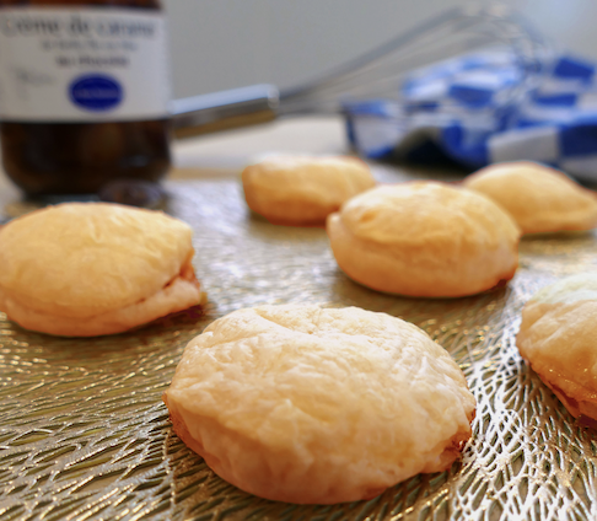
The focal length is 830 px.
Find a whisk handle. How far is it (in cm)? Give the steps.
Pixel: (224, 109)
Edge pixels: (172, 121), (278, 98)
Span in the image = sqrt((278 - 172)^2 + (121 - 98)^2) = 108 px
Actual span: about 5.4 cm
Distance from the camera = focal length * actual span / span in the image = 830 * 5.4 / 108 = 41.5 cm
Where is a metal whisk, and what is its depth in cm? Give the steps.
Pixel: (371, 71)
Edge pixels: (176, 127), (530, 31)
Span in the image = sqrt((530 - 176)^2 + (127 - 31)^2) = 367 px
Actual span: about 18.8 cm
Distance from the camera = focal length * actual span / span in the image = 830 * 18.8 / 367 = 42.5 cm
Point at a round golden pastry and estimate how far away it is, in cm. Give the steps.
Pixel: (318, 403)
Edge pixels: (166, 393), (473, 411)
Span in the image = sqrt((473 - 166)^2 + (411 - 393)^2) = 308 px
Actual span: about 8.2 cm
Distance from the camera = focal length * actual span / span in the image = 830 * 8.2 / 308 = 22.1 cm
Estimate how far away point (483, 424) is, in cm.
23.1
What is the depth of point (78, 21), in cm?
31.4
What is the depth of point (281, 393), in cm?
21.8
